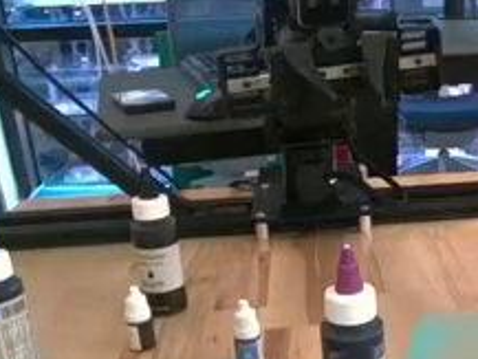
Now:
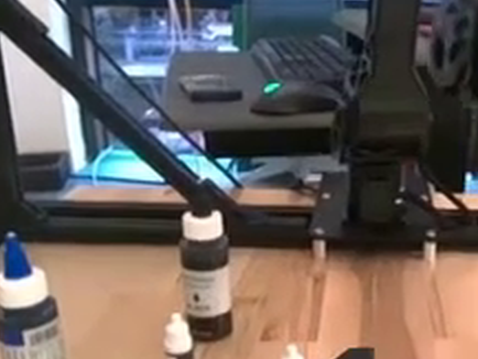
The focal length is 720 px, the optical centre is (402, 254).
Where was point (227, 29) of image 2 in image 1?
[153, 59]
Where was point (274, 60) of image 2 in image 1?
[203, 71]
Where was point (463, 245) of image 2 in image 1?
[396, 217]
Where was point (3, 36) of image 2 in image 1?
out of view
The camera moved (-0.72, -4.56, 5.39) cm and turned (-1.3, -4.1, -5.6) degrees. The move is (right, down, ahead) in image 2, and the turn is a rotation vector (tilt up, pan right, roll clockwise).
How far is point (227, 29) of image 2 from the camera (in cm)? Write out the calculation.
Match in image 1: (153, 59)
Lens distortion: small
Corrected for the turn = (153, 59) rotated by (1.3, 4.1, 5.6) degrees = (228, 25)
Disparity in y = 25 − 29 = -4 px, too small to triangulate
Depth ≈ 344.1 cm
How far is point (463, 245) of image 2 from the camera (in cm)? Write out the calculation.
Match in image 1: (396, 217)
Lens distortion: small
Corrected for the turn = (396, 217) rotated by (1.3, 4.1, 5.6) degrees = (452, 203)
Disparity in y = 203 − 245 = -42 px
Pixels from centre = 203 − 254 = -51 px
Depth = (focal length × move down − pixels from centre × move ahead) ÷ disparity = (720 × (-4.56) − (-51) × 5.39) ÷ (-42) = (-3283.2 − (-274.89)) ÷ (-42) = -3008.31 ÷ (-42) = 71.6 cm
